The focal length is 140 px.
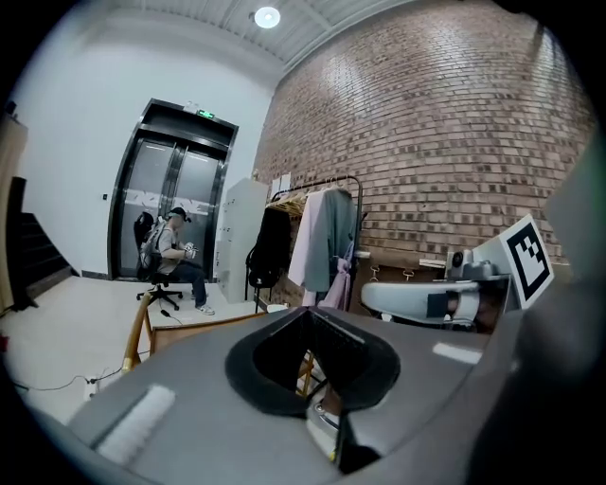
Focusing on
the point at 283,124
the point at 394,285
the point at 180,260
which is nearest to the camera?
the point at 394,285

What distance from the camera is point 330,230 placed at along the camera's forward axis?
0.765 meters

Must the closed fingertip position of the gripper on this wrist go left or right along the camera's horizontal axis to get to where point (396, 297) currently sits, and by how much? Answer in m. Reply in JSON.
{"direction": "right", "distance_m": 0.072}

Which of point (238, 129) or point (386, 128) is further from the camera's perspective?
point (238, 129)

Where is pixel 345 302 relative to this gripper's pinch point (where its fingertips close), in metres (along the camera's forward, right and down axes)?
(0.613, 0.209, 0.286)

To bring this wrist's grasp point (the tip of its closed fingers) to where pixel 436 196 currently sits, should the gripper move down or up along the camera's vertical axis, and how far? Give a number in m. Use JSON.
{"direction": "up", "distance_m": 0.319}

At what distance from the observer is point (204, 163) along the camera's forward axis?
226.4cm

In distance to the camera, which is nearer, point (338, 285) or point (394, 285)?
point (394, 285)

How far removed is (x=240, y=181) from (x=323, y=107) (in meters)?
1.556

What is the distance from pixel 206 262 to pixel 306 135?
9.309ft

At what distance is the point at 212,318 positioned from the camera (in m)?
1.443

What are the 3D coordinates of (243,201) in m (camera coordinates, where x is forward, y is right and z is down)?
(1.889, -0.864, -0.551)

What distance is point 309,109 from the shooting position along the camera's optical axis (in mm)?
1596

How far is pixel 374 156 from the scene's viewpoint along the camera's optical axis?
0.968m

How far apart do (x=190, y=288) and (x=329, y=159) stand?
110.94 inches

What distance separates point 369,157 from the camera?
3.268 feet

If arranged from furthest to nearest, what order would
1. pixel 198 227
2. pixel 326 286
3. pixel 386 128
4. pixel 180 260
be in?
pixel 198 227 > pixel 180 260 > pixel 386 128 > pixel 326 286

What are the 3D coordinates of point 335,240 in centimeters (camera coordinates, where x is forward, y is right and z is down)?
(80.9, 17.6, -0.1)

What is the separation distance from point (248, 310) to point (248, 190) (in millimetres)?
1712

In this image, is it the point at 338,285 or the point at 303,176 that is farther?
the point at 303,176

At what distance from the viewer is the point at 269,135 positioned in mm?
2394

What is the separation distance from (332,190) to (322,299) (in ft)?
2.076

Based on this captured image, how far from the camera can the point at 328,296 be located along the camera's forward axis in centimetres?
75.5

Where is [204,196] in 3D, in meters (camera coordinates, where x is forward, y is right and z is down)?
(2.366, -1.953, -0.846)

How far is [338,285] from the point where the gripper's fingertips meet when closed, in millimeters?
656

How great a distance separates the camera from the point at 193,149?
6.746 feet

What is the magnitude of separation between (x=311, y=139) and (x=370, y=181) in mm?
1019
